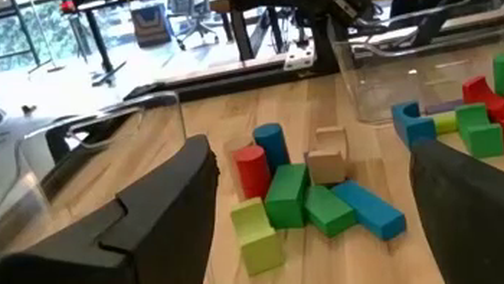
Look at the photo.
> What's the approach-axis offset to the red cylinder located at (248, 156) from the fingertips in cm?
approximately 28.3 centimeters
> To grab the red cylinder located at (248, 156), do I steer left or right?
left
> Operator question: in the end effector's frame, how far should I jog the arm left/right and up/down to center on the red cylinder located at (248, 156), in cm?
left by 3.2 centimeters; down by 15.5 centimeters
